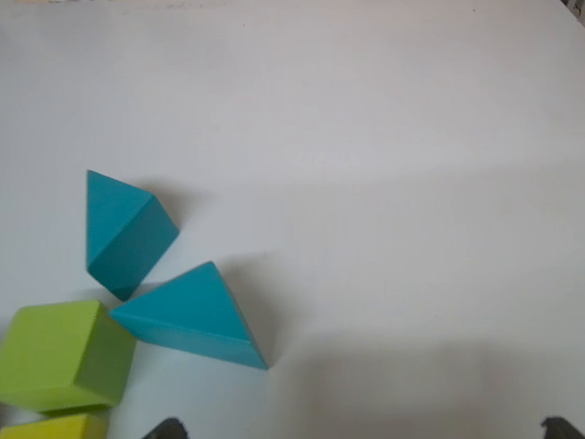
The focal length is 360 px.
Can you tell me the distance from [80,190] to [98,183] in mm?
47

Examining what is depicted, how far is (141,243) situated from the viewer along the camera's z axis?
0.191 metres

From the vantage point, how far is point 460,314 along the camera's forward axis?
159 mm

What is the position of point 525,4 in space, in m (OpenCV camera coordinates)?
(0.250, -0.215, 0.353)

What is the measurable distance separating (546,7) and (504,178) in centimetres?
27.1

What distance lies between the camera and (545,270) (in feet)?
0.543

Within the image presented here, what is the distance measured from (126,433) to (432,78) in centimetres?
29.0

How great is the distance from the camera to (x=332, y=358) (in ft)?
0.513

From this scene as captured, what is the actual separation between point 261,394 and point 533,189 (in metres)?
0.189

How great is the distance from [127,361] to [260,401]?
6.1 centimetres

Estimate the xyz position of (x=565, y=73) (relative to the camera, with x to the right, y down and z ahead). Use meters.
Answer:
(0.237, -0.119, 0.277)

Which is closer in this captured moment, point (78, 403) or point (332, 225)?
point (78, 403)

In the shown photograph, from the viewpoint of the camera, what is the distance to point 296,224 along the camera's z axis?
0.204m

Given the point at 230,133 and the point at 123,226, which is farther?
the point at 230,133

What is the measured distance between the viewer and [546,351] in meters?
0.143

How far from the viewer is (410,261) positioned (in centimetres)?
18.0

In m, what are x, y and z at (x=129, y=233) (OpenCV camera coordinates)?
(-0.073, 0.007, 0.184)

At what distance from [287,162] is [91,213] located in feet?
0.352

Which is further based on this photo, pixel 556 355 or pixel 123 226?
pixel 123 226

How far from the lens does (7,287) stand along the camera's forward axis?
0.666 ft

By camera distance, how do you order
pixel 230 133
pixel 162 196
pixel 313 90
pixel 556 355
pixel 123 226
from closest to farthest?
pixel 556 355
pixel 123 226
pixel 162 196
pixel 230 133
pixel 313 90

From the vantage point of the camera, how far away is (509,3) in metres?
0.357

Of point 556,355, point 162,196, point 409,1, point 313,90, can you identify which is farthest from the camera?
point 409,1
